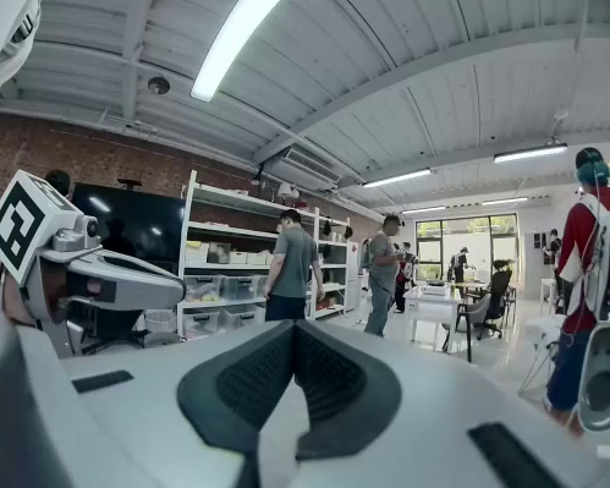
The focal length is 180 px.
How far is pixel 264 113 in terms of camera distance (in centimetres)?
197.9

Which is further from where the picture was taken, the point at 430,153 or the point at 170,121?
the point at 430,153

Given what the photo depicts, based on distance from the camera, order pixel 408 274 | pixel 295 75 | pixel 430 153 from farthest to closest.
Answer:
pixel 408 274
pixel 430 153
pixel 295 75

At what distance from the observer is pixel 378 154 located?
2842 mm

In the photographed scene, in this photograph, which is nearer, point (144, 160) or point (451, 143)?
point (144, 160)

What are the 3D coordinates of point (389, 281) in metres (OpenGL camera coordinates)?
(1.008, -0.460, -2.099)

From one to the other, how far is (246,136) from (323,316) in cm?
345.1

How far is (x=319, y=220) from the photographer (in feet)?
10.985

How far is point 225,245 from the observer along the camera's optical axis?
2.002 m

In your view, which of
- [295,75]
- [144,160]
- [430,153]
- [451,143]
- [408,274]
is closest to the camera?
[295,75]

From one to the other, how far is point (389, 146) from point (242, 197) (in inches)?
92.99

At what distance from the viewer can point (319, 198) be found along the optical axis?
4.124 meters

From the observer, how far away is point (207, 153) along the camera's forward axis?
92.25 inches

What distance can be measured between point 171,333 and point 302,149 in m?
3.075

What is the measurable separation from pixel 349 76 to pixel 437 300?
2428mm

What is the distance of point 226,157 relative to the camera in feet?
8.317

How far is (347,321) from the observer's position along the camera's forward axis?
3.290 meters

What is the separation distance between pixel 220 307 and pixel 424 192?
5.153m

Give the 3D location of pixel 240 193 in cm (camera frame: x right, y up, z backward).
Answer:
(-83.1, 64.0, -222.4)

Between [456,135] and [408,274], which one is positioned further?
[408,274]

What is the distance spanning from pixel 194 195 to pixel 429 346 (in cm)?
370.9

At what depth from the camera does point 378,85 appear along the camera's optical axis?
4.366 feet

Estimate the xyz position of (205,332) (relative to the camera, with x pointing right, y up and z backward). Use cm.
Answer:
(-113.1, -103.5, -187.5)
